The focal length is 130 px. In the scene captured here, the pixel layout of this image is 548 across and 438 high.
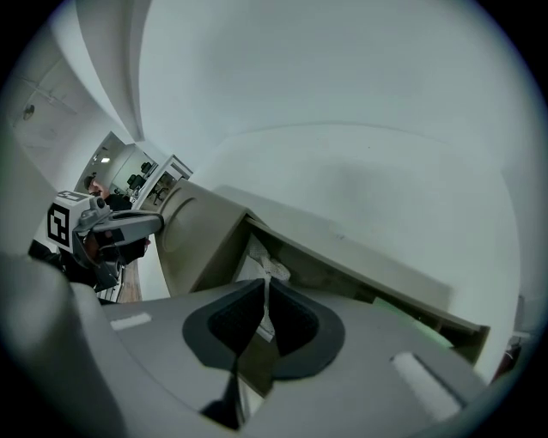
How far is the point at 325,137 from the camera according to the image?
218 millimetres

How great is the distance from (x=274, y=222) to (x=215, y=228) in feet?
0.27

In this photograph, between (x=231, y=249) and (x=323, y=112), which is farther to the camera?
(x=323, y=112)

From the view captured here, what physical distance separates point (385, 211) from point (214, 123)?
2.043 feet

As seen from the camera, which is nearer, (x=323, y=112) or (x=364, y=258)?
(x=364, y=258)

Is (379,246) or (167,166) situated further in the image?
(167,166)

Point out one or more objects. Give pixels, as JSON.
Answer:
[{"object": "small packet", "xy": [268, 268]}]

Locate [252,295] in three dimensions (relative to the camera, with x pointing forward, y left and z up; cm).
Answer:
(8.9, 1.6, -5.7)

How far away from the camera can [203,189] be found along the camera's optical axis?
0.536 feet

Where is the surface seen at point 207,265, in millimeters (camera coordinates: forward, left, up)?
(99, 56, -40)

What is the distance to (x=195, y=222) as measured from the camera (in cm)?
13.6

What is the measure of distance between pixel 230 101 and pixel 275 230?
0.42m

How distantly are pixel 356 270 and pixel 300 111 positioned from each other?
12.99 inches

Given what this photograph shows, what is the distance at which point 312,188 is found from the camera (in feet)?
0.58

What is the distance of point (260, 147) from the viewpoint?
297mm

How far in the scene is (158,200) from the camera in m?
2.90

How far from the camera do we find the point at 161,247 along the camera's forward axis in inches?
5.74

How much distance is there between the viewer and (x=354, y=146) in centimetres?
18.0
